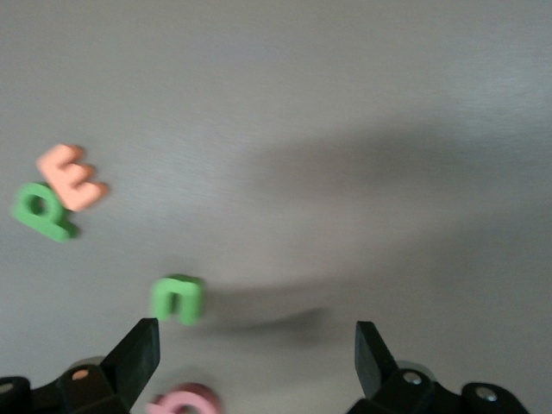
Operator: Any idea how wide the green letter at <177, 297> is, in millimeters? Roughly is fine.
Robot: 27 millimetres
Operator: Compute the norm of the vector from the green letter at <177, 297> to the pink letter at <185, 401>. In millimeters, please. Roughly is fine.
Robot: 57 millimetres
